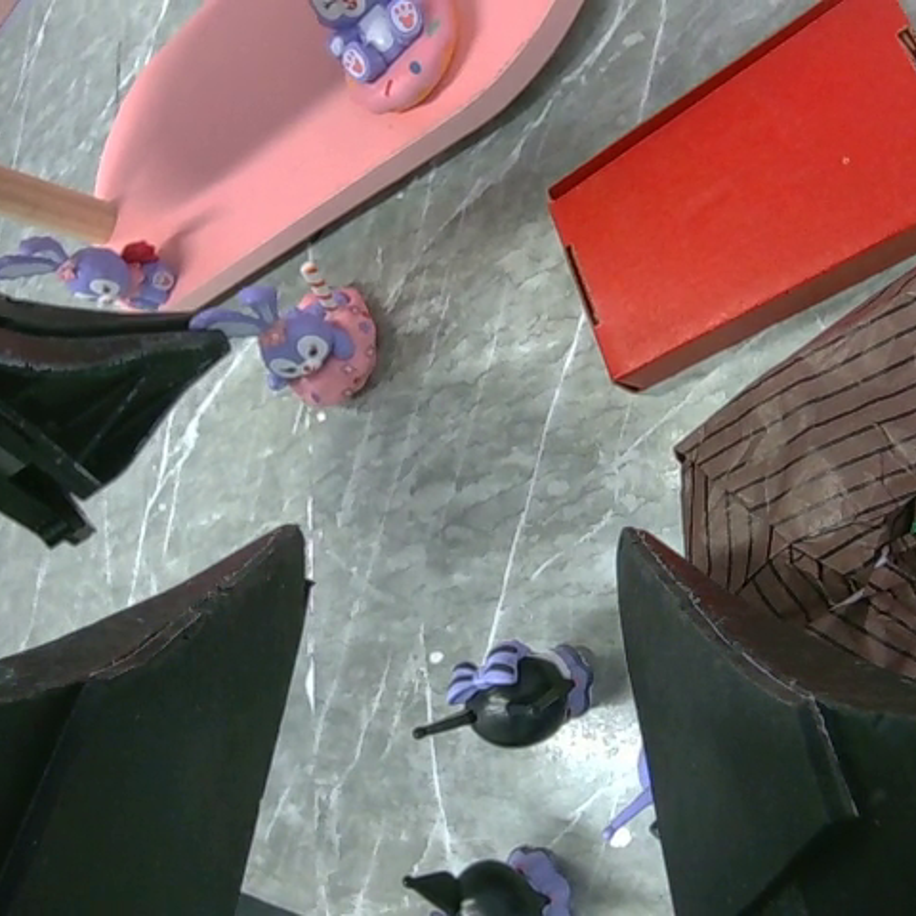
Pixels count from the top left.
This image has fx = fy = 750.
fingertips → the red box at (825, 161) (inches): 6.9
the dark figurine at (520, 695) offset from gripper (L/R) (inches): right by 0.7
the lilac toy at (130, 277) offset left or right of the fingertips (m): left by 0.200
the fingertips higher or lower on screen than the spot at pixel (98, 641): higher
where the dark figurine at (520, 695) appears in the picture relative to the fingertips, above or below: below
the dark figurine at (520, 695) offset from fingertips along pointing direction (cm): 1.8
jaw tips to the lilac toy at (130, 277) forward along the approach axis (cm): 26.8
